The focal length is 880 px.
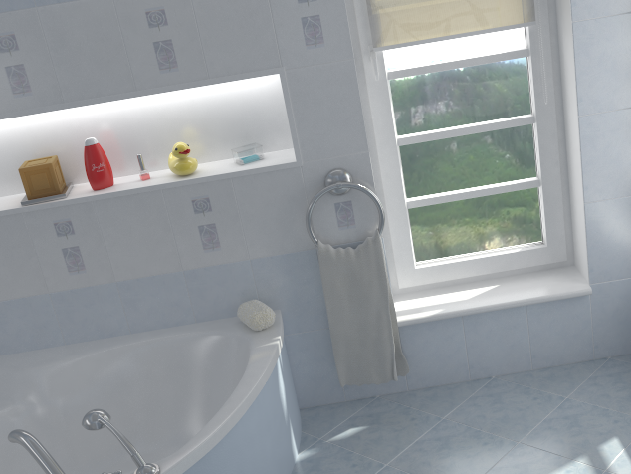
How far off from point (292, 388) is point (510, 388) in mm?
848

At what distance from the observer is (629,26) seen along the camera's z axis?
9.91 feet

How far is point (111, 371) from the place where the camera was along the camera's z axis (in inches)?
131

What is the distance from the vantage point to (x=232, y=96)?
130 inches

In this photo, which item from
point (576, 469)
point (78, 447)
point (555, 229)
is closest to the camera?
point (576, 469)

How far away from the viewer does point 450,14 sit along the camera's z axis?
3.18 metres

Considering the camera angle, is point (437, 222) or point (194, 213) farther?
point (437, 222)

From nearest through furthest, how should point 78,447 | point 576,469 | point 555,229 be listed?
point 576,469
point 78,447
point 555,229

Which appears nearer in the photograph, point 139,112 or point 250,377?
point 250,377

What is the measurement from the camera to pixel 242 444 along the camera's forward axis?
9.11 feet

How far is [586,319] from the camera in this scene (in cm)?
340

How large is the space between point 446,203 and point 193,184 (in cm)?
98

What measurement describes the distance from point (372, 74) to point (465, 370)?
1215 mm

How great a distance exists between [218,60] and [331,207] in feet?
2.15

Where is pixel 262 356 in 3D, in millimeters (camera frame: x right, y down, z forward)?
(-182, 412, 3035)

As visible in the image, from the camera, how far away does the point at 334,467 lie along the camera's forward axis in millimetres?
3114

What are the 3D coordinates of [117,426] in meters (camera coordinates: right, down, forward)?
(-0.73, 0.70, 3.31)

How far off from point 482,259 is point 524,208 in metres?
0.26

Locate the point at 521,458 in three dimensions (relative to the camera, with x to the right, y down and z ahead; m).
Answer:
(0.70, 0.76, 2.95)

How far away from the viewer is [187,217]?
3.26 meters

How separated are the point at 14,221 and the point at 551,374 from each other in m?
2.11

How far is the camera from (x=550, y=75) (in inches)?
129
